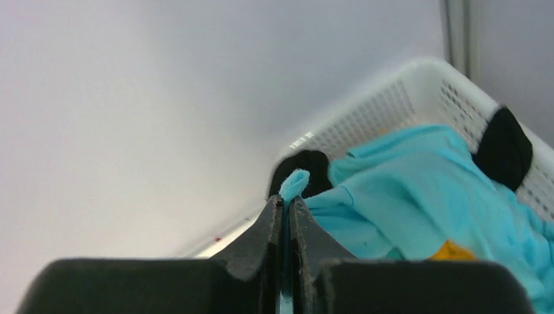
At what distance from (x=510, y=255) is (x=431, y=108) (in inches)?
8.86

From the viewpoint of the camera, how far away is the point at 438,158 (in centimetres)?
37.2

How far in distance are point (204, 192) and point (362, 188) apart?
237mm

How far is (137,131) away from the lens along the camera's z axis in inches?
14.41

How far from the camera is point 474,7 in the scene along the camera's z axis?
35.9 cm

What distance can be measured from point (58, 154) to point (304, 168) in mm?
283

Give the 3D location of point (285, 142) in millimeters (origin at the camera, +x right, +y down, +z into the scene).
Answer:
(13, -21, 473)

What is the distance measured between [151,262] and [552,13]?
0.372 meters

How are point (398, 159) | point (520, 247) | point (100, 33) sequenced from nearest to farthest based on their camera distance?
1. point (100, 33)
2. point (520, 247)
3. point (398, 159)

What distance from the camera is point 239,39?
32.8 centimetres

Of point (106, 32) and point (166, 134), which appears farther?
point (166, 134)

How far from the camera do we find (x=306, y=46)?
0.363 m

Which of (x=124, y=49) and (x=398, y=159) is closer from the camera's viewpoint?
(x=124, y=49)

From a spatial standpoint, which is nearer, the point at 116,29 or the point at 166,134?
the point at 116,29

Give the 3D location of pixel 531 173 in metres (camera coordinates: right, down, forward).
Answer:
(0.271, 0.018, 0.331)

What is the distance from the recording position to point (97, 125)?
342 mm

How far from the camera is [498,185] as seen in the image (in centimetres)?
35.4

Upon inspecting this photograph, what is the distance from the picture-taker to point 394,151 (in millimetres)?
417

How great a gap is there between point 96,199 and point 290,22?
0.324 metres

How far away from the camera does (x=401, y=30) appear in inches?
15.53

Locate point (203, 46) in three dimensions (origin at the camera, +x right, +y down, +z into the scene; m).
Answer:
(-0.072, -0.108, 0.320)

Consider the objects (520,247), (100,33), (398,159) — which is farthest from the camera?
(398,159)

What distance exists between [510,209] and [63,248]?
1.882 ft
